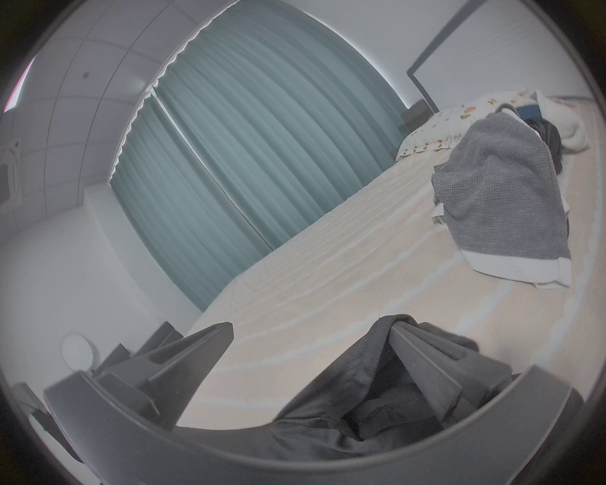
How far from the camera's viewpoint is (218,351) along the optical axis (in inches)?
2.89

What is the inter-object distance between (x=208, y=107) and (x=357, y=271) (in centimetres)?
182.9

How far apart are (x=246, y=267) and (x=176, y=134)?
161.4 cm

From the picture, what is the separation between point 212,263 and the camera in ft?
5.707

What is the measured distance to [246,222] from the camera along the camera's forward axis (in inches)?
58.51

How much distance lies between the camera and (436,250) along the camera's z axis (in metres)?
0.200

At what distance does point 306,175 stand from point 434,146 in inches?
37.24

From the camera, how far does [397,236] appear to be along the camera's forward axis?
299 mm

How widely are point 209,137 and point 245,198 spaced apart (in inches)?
27.37

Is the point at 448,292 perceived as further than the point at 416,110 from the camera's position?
No

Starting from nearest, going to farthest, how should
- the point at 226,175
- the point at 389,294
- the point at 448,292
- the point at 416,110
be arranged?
the point at 448,292 < the point at 389,294 < the point at 416,110 < the point at 226,175

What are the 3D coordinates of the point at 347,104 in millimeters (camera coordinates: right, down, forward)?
(366, -1117, 1057)

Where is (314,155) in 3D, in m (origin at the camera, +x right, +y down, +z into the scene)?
(0.098, -0.701, 1.231)

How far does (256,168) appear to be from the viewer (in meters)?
1.309

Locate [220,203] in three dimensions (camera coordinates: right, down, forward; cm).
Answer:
(-79.7, -37.4, 145.2)

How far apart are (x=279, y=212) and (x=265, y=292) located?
100.1cm

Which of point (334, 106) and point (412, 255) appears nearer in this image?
point (412, 255)

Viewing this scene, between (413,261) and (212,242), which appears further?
(212,242)

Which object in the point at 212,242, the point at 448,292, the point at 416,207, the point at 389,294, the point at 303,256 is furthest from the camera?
the point at 212,242

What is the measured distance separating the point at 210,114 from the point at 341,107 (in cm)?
116.9

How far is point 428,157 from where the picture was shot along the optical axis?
52.6 cm

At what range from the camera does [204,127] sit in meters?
1.190

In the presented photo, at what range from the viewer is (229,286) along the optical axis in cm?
111.8
